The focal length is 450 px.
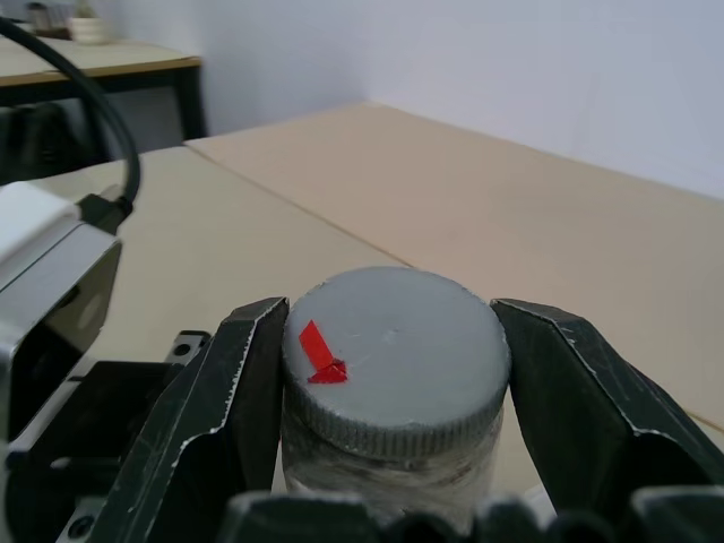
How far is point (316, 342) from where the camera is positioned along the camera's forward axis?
0.284 ft

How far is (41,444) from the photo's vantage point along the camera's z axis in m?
0.125

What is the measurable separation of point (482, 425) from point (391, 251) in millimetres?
348

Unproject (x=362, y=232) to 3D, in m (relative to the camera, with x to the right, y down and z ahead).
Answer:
(0.008, -0.037, 0.454)

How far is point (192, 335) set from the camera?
19.0 cm

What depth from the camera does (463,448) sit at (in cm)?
7.8

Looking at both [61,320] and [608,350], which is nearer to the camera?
[608,350]

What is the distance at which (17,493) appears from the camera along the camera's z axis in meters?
0.125

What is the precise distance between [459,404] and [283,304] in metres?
0.041

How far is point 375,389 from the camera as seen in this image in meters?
0.078

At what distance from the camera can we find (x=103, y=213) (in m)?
0.128

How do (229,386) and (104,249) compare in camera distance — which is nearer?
(229,386)

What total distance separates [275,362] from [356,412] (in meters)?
0.019

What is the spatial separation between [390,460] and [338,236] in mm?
376

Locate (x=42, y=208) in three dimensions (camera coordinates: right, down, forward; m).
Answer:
(-0.076, -0.015, 0.107)

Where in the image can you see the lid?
[396, 356]

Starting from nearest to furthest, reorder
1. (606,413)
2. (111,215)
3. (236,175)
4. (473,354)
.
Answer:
(606,413) < (473,354) < (111,215) < (236,175)

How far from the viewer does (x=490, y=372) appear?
82 millimetres
